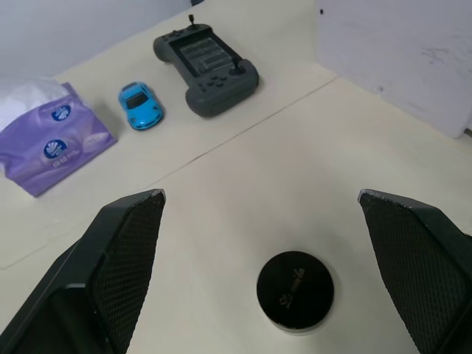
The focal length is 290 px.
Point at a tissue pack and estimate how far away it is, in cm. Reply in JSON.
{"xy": [51, 144], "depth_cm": 33.5}
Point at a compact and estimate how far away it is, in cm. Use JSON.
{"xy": [295, 290], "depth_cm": 18.8}
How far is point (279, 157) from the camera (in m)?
0.29
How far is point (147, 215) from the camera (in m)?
0.09
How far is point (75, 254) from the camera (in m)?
0.06
